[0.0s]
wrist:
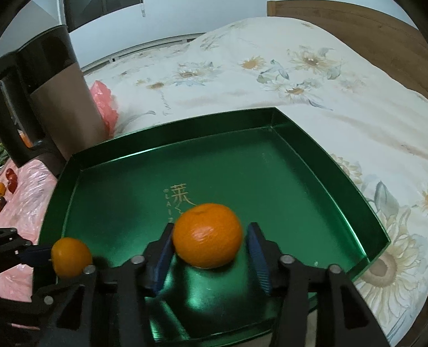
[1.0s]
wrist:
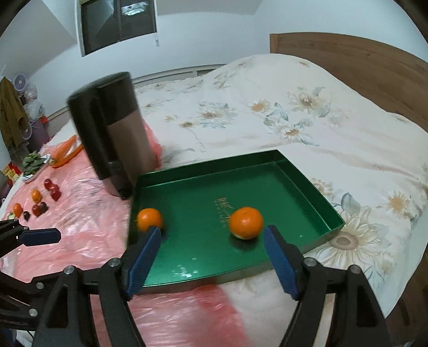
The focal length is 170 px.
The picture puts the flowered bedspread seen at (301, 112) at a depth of 52.0 centimeters.
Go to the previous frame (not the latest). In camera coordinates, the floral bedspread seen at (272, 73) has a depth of 37.4 centimeters.
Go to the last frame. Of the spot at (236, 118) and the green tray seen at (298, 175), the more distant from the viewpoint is the spot at (236, 118).
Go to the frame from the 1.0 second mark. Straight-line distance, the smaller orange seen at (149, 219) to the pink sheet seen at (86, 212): 17.9 centimeters.
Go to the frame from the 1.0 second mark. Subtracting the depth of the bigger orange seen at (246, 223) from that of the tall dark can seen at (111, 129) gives 4.1 centimeters.
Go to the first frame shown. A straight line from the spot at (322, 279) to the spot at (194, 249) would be 7.1 centimeters long.
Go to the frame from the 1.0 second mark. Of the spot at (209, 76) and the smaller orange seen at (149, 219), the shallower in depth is the smaller orange seen at (149, 219).
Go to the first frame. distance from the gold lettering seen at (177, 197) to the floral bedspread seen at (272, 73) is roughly 40.5 centimeters
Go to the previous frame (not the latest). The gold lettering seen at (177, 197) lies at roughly 15.7 centimeters from the camera.
